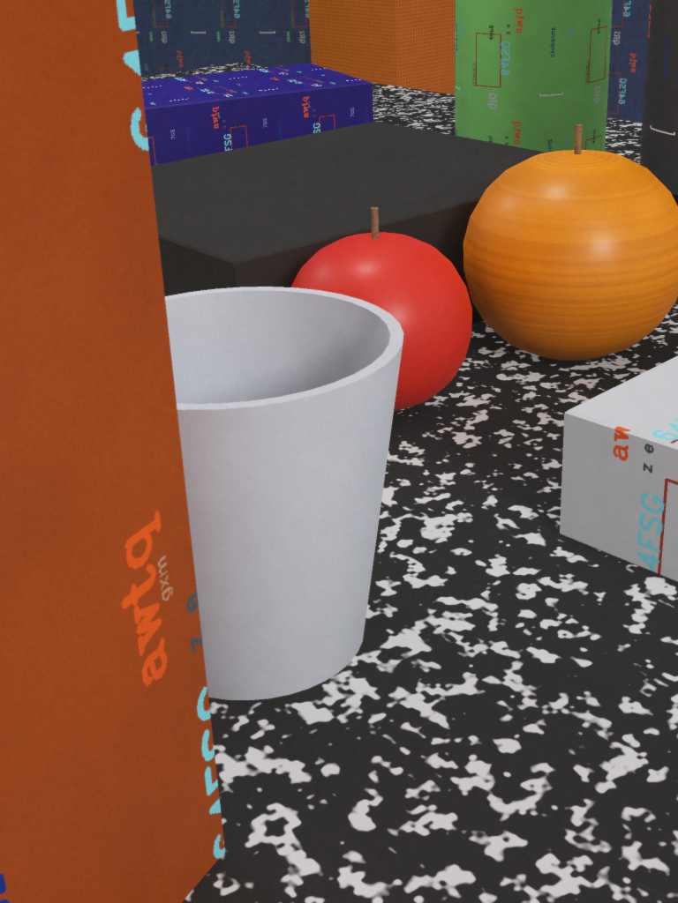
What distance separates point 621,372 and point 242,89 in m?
0.32

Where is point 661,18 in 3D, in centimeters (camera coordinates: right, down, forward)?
(13.4, -18.0, 51.0)

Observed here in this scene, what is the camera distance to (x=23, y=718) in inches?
7.04

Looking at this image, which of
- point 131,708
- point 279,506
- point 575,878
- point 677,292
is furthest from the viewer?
point 677,292

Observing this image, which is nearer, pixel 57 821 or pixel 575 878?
pixel 57 821

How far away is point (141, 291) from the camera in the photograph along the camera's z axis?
186 millimetres

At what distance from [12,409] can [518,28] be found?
575mm

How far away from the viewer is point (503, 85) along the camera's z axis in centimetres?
69.1

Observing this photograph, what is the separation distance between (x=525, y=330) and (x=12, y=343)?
30.1 cm

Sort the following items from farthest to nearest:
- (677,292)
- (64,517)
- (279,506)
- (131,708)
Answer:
(677,292) → (279,506) → (131,708) → (64,517)

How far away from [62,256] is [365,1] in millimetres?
3227

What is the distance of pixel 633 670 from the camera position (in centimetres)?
28.9

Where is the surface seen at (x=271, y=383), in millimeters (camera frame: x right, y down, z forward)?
(-17, -17, 314)

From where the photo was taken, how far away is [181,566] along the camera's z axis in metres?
0.21

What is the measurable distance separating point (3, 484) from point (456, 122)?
0.61m

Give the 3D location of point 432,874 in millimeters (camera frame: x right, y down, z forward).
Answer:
(18, 80, 234)

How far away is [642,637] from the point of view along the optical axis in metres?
0.30

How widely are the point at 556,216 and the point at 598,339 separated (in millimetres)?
47

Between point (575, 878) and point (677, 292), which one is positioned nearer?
point (575, 878)

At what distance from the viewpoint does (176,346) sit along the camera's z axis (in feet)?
1.01

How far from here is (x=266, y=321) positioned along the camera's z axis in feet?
1.01

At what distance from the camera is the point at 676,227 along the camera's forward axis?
0.43 meters
